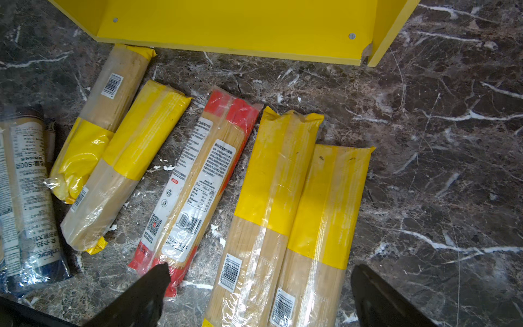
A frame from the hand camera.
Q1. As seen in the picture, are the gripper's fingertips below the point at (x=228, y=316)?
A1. No

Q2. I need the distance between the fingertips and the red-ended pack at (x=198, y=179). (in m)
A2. Approximately 0.182 meters

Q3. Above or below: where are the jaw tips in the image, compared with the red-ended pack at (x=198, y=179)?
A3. Below

